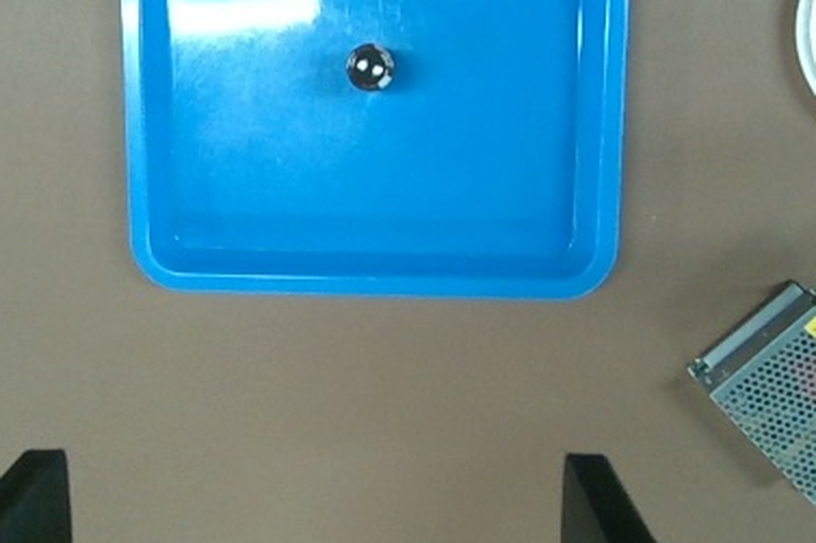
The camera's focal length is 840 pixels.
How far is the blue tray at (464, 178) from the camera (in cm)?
56.6
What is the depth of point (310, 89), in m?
0.590
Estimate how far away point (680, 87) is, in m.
0.574
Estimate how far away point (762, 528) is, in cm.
61.5
